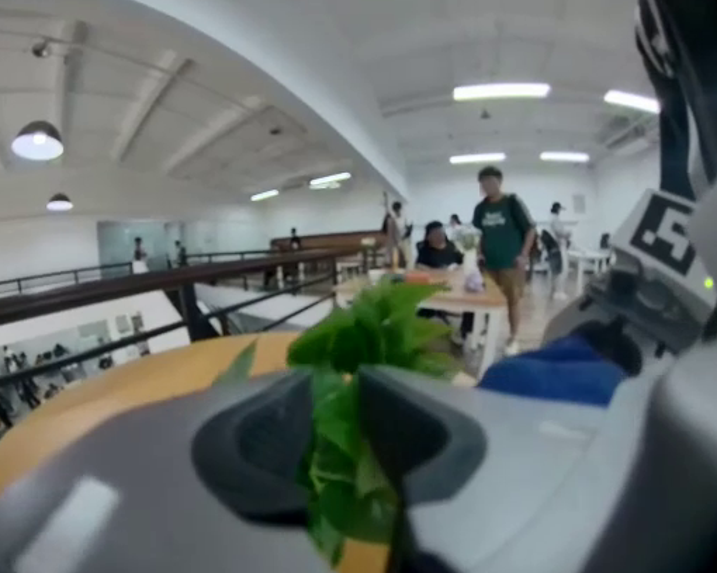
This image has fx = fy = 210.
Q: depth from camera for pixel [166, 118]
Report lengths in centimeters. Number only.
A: 219
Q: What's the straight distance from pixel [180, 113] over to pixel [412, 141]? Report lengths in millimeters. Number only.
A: 4952
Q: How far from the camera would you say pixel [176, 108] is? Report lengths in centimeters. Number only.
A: 206
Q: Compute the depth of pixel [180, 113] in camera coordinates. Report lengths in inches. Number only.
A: 87
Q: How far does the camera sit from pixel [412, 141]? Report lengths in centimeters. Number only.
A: 434
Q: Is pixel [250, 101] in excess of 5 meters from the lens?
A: no
